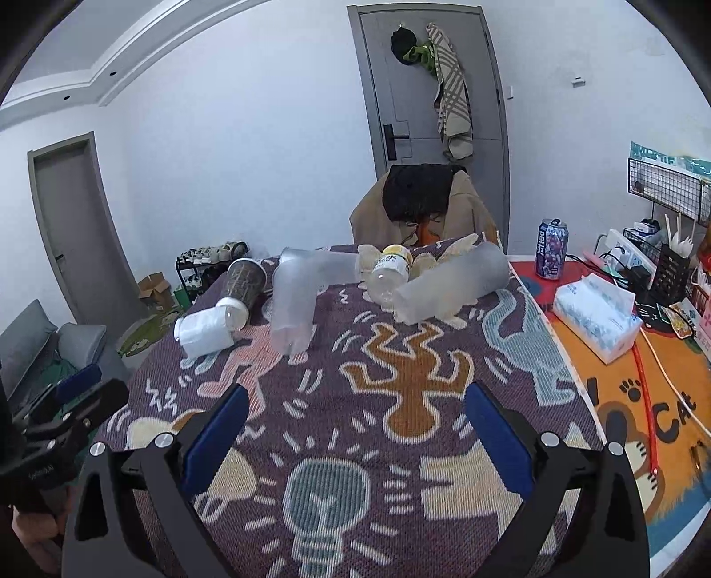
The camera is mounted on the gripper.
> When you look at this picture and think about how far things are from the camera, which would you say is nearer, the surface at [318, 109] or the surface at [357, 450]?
the surface at [357, 450]
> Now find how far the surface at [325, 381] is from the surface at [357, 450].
approx. 10.9 centimeters
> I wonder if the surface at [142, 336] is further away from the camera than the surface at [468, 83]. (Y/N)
Y
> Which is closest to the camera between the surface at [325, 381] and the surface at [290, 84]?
the surface at [325, 381]
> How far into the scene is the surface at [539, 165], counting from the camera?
approx. 105.9 centimeters
